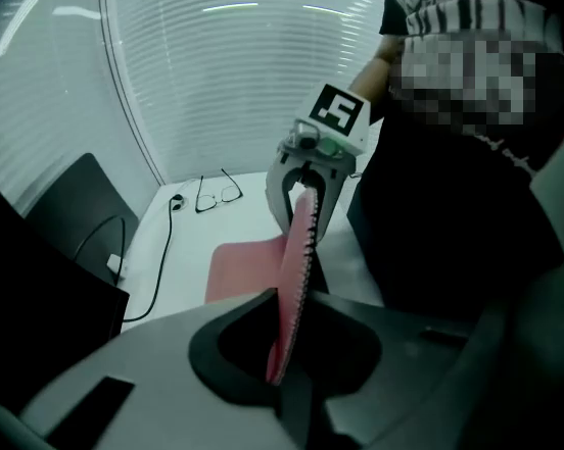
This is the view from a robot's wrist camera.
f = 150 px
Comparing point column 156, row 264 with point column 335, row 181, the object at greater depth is point column 156, row 264.
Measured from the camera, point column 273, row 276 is 11.1 inches away.
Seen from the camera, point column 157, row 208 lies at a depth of 15.9 inches.
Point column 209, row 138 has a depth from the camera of 16.7 inches.
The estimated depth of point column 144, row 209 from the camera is 15.8 inches.
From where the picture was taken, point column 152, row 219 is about 14.8 inches away.
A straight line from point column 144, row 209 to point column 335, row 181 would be 22.1 inches long.
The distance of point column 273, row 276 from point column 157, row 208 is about 16.6 inches.
